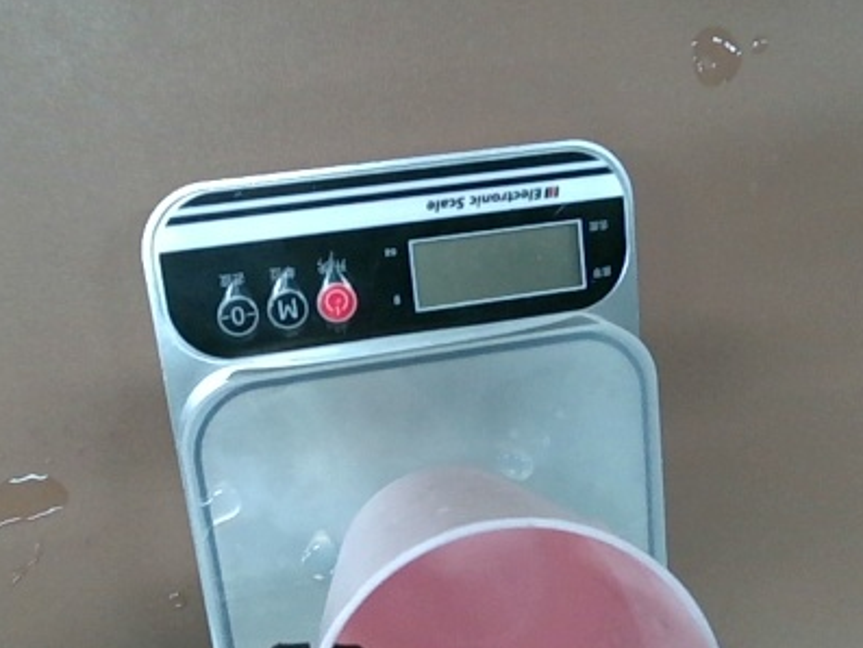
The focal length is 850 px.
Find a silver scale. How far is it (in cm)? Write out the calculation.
Position in the image: (368, 325)
Edge pixels: (180, 459), (654, 383)
Size in pixels = sqrt((654 - 180)^2 + (459 - 383)^2) = 480 px
Physical size: about 14.3 cm
Depth = focal length * physical size / size in pixels = 850 * 14.3 / 480 = 25.3 cm
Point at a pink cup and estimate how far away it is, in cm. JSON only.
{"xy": [527, 640], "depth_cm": 22.3}
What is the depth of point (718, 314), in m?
0.292
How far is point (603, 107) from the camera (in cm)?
27.0
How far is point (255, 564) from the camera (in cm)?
24.9
